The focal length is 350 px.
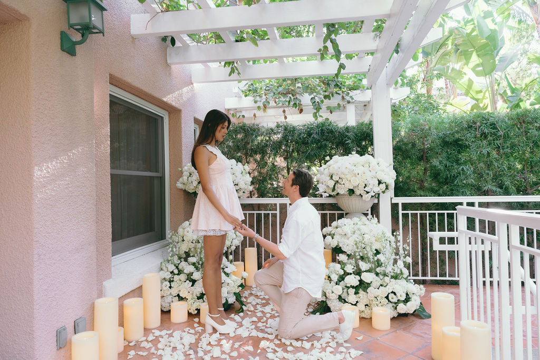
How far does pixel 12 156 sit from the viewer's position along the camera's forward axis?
5.82ft

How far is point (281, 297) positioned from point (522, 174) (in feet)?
10.5

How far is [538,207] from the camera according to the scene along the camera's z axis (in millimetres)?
3955

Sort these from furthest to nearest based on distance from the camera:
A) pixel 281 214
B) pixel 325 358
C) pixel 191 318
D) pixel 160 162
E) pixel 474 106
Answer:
1. pixel 474 106
2. pixel 281 214
3. pixel 160 162
4. pixel 191 318
5. pixel 325 358

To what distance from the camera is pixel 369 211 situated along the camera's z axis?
3.81m

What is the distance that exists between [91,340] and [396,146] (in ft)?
11.9

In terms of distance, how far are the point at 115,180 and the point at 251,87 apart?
9.34 feet

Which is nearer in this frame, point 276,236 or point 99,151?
point 99,151

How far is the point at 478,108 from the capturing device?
722 cm

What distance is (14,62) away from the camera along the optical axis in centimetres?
179

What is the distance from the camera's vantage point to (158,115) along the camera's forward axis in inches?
141

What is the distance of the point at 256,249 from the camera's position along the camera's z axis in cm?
405

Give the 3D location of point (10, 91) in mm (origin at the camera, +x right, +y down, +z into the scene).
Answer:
(-1316, -446, 1779)

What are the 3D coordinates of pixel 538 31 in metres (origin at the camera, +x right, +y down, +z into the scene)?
(6.74, -3.74, 8.82)

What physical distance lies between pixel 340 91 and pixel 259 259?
2.60 m

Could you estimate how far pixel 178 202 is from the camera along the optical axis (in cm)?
369

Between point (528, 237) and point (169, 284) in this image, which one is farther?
point (528, 237)

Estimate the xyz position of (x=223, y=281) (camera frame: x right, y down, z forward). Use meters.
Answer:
(-0.38, 0.83, 2.89)

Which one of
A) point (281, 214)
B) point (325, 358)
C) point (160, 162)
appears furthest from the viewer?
point (281, 214)

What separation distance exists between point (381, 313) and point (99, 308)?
6.31ft

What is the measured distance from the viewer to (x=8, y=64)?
5.87 ft

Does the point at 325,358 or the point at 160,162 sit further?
the point at 160,162

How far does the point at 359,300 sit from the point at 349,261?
1.07 feet
